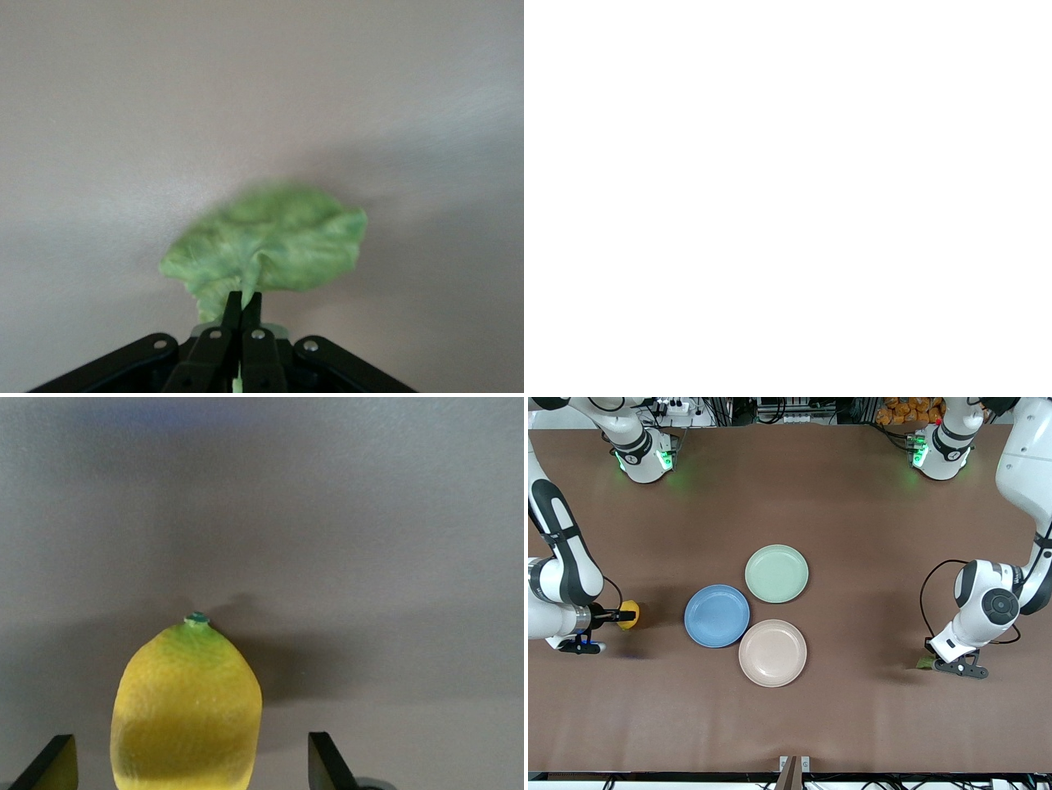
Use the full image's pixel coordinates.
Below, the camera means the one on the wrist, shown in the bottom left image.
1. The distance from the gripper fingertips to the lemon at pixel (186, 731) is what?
0.021 m
